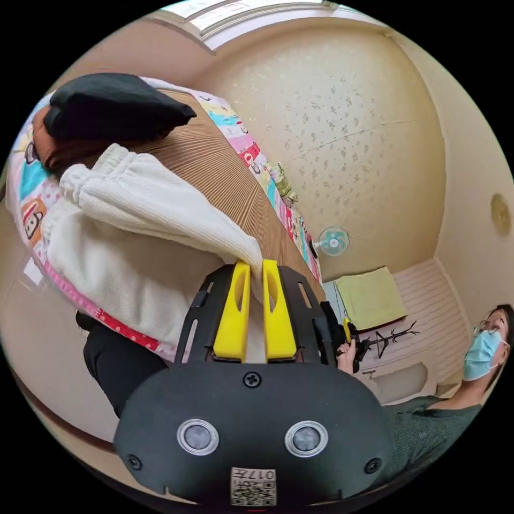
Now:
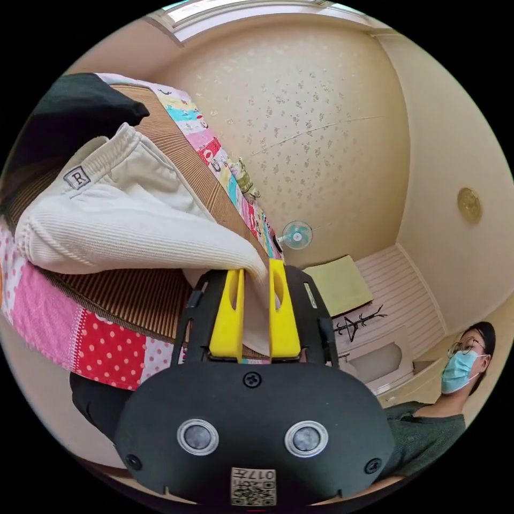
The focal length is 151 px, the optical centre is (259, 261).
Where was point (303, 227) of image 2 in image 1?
[340, 233]
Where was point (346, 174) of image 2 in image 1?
[384, 180]
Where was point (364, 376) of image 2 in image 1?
[387, 395]
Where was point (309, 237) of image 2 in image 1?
[345, 243]
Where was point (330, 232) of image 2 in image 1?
[368, 241]
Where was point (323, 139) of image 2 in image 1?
[359, 144]
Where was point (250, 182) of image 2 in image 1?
[288, 186]
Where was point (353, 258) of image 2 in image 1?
[390, 270]
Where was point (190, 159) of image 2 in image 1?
[231, 160]
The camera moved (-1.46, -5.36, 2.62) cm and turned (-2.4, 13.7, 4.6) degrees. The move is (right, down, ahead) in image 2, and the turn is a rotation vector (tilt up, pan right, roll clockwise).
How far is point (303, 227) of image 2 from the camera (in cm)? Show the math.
Match in image 1: (340, 233)
Lens distortion: too large to triangulate
Depth ≈ 196.6 cm
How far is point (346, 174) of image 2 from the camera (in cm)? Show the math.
Match in image 1: (384, 180)
Lens distortion: too large to triangulate
Depth ≈ 168.3 cm
